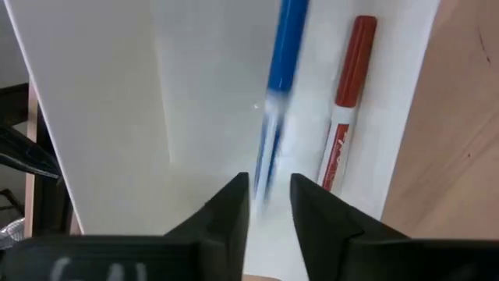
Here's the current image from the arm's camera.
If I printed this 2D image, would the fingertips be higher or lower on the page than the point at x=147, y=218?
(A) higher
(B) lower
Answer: A
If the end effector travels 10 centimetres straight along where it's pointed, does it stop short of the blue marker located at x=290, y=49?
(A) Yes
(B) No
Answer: B
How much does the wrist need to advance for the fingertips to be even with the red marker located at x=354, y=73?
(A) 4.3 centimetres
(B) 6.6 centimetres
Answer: A
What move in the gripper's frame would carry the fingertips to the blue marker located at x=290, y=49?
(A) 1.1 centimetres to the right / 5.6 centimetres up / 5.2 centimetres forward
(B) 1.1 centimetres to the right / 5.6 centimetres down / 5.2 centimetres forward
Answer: A
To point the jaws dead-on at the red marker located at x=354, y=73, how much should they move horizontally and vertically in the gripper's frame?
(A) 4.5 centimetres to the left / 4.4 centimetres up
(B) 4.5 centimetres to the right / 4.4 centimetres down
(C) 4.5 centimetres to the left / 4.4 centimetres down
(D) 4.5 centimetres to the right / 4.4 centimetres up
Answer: D
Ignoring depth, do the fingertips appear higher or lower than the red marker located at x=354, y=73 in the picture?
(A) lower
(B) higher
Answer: A
